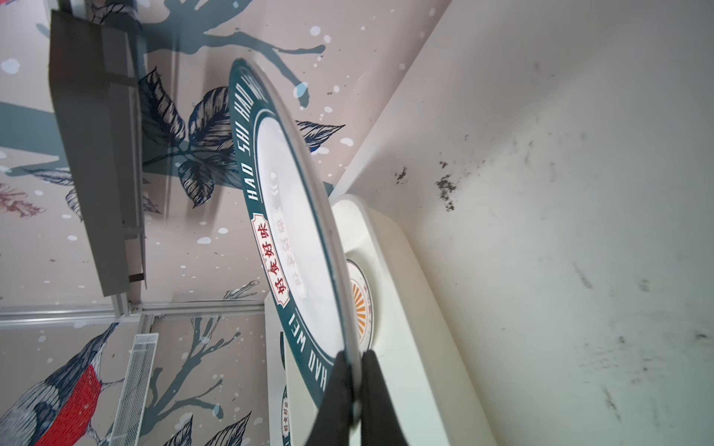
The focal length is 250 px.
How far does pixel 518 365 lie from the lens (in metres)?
0.228

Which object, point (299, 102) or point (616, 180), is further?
point (299, 102)

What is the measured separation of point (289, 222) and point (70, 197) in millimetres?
578

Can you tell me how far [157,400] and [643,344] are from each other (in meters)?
1.019

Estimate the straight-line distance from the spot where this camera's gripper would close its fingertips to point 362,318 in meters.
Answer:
0.340

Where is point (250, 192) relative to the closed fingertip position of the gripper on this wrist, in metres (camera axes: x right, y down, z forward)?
(-0.086, -0.071, 0.114)

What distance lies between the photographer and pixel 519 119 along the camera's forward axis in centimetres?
26.1

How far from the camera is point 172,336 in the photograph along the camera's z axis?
2.652 ft

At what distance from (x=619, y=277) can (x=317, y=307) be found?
224 mm

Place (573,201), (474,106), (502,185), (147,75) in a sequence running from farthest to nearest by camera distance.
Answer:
(147,75), (474,106), (502,185), (573,201)

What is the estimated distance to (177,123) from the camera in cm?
42.5

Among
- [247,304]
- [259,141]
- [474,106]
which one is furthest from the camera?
[247,304]

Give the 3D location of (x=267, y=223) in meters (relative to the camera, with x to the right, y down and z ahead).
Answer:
(-0.072, 0.003, 0.206)

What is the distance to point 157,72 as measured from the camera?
36.3 cm

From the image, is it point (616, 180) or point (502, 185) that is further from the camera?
point (502, 185)

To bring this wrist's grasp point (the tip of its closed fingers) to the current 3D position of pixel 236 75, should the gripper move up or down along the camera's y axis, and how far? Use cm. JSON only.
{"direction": "up", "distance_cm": 12.4}

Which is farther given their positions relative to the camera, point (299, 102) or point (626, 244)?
point (299, 102)

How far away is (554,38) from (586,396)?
297mm

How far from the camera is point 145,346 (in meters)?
0.721

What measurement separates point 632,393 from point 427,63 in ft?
1.326

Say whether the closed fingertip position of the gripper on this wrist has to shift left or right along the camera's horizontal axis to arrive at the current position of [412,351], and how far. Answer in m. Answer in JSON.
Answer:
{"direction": "right", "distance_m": 0.050}

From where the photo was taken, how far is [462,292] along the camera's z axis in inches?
11.17

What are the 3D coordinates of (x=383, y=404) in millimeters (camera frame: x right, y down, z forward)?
(8, 47, 68)

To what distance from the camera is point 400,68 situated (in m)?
0.431

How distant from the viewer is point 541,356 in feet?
0.708

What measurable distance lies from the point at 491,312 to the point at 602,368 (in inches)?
3.33

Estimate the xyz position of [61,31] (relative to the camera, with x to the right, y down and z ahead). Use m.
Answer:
(-0.288, -0.172, 0.245)
